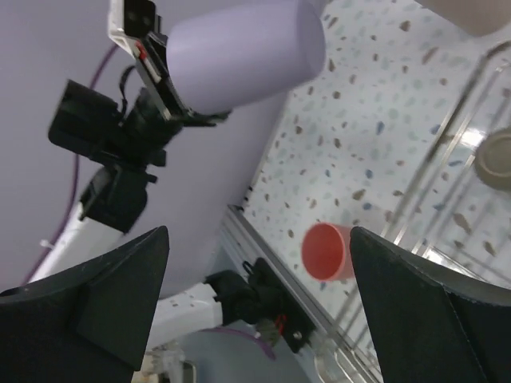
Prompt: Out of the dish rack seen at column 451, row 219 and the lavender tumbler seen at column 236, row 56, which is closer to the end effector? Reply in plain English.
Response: The lavender tumbler.

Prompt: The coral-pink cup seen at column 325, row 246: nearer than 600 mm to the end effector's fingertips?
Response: Yes

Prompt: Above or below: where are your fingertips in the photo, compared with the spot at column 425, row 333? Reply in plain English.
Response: In the photo, the fingertips are above the spot at column 425, row 333.

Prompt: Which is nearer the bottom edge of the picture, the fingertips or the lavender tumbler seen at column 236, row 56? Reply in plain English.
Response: The fingertips are nearer the bottom of the picture than the lavender tumbler seen at column 236, row 56.

